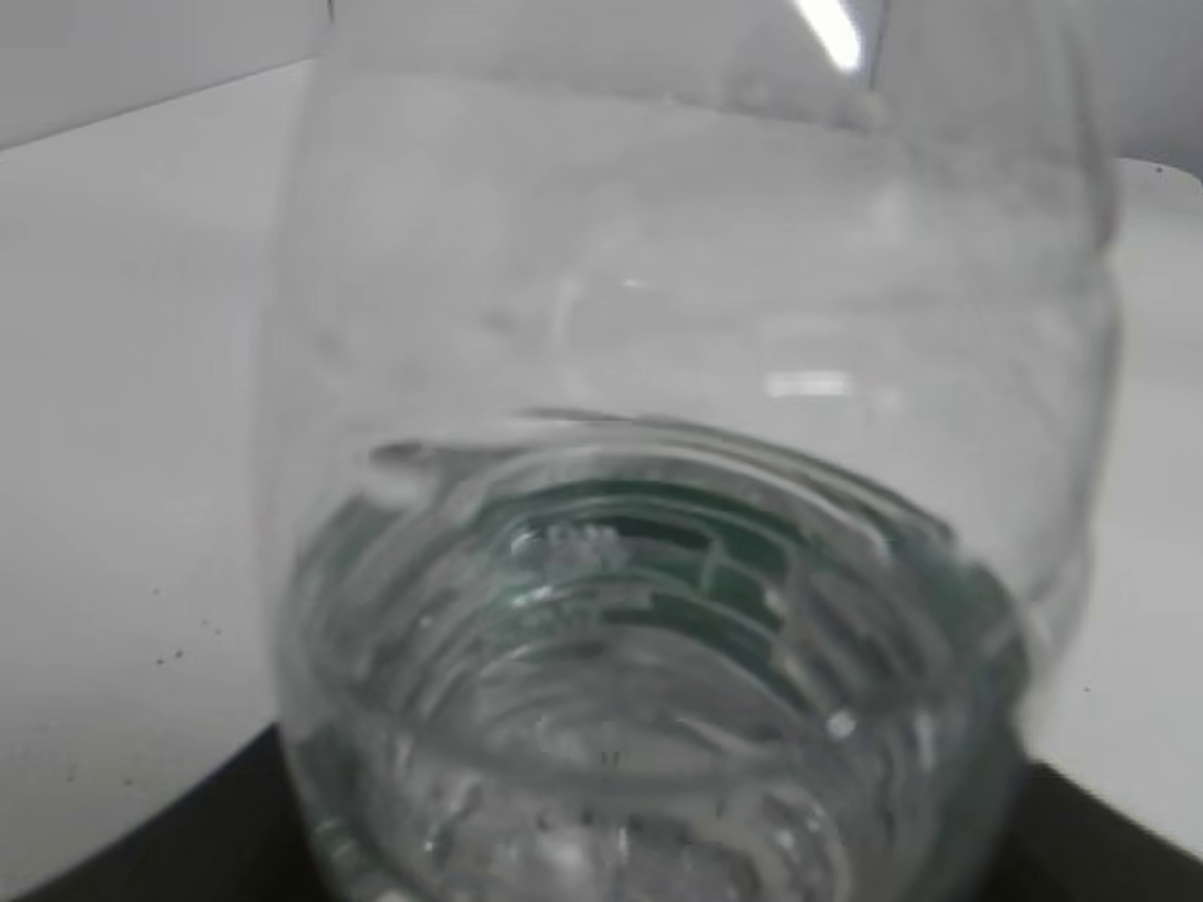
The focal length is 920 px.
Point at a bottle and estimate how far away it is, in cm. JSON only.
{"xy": [690, 329], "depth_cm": 32.4}
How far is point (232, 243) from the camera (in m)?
0.363
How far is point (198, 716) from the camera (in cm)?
17.6
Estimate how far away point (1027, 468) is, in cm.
26.7
